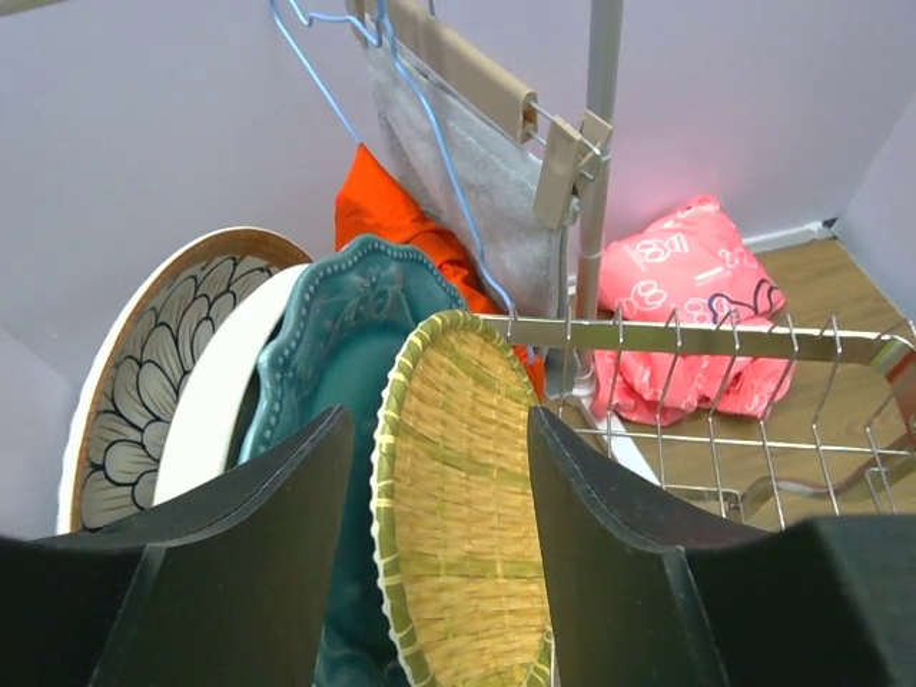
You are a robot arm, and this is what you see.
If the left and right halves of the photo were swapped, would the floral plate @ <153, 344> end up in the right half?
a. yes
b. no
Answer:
a
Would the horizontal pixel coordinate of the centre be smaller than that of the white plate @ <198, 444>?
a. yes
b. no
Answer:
b
